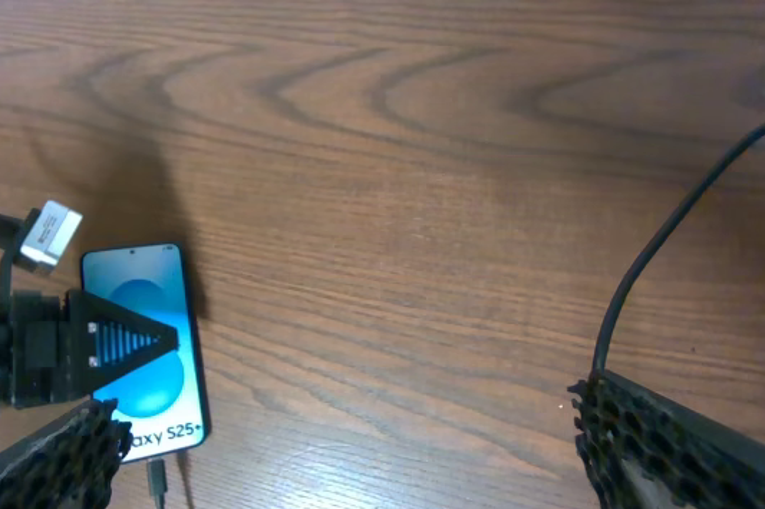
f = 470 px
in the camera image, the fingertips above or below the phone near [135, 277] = Below.
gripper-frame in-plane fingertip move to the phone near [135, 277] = Left: 0.152 m, then down: 0.093 m.
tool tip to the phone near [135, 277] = 0.304 m.
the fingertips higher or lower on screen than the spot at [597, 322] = Lower.
